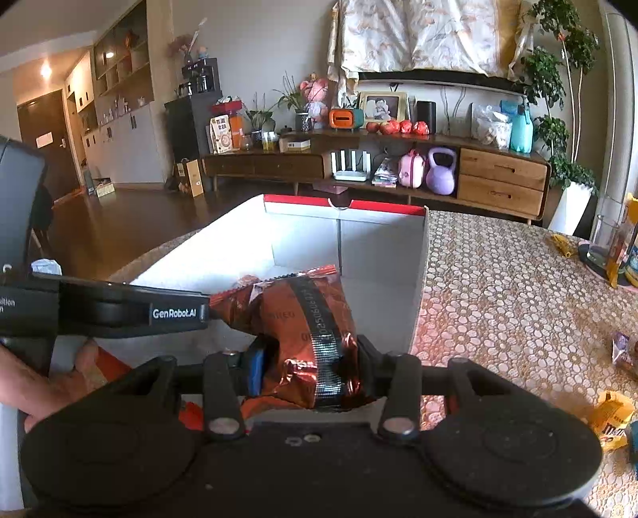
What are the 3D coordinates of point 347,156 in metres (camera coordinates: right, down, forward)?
(0.216, -0.728, 1.782)

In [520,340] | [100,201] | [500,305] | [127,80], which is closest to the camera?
[520,340]

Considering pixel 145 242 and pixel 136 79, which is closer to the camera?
pixel 145 242

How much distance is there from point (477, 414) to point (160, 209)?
2615mm

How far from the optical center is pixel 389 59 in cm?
139.2

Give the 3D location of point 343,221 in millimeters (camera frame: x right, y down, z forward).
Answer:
(34, -57, 334)

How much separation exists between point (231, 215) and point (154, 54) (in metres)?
2.939

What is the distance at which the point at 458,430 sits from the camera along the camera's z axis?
5.1cm

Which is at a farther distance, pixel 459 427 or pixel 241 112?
pixel 241 112

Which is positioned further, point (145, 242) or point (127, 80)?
point (127, 80)

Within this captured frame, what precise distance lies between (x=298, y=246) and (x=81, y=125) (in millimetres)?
5441

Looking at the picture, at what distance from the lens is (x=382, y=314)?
1.029 ft

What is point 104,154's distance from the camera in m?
3.168

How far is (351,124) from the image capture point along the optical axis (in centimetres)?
161.6

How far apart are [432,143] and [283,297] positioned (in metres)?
1.553

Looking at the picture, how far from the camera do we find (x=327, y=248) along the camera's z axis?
0.363 meters

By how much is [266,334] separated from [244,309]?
0.078ft

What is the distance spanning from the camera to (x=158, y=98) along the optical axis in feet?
7.269

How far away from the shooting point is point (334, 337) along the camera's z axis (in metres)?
0.118

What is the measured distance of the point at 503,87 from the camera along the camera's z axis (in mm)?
1143

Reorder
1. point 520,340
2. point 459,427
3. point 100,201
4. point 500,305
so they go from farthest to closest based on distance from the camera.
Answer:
1. point 100,201
2. point 500,305
3. point 520,340
4. point 459,427

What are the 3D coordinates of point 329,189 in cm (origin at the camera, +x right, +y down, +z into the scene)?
(11.2, -56.7, 200.8)

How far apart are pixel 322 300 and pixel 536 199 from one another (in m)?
1.573
